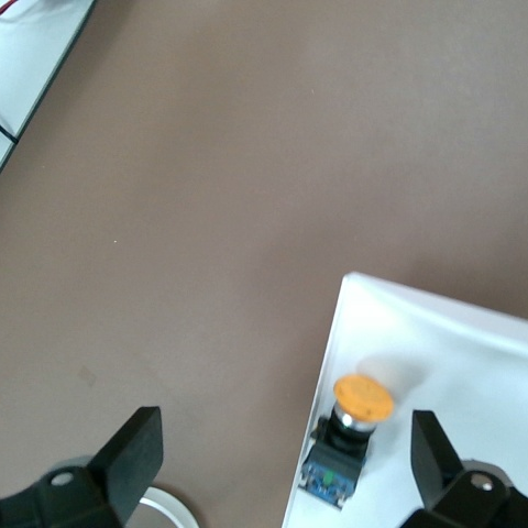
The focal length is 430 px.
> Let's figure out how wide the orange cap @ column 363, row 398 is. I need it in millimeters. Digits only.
27
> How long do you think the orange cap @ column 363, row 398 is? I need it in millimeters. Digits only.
38
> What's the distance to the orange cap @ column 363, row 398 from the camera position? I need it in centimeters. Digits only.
26.1
